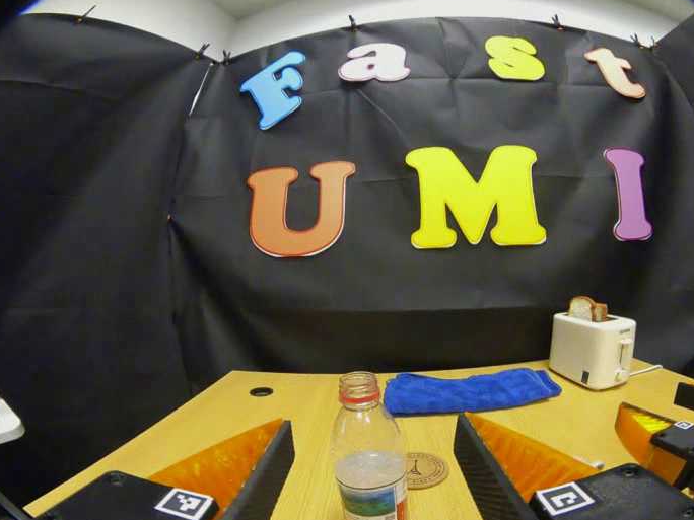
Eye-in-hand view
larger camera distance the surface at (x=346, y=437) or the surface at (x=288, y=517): the surface at (x=288, y=517)
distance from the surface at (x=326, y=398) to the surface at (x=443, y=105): 88.7 cm
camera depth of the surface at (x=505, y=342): 68.4 cm
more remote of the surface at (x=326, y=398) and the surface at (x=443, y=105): the surface at (x=443, y=105)
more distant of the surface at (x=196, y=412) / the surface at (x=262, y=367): the surface at (x=262, y=367)
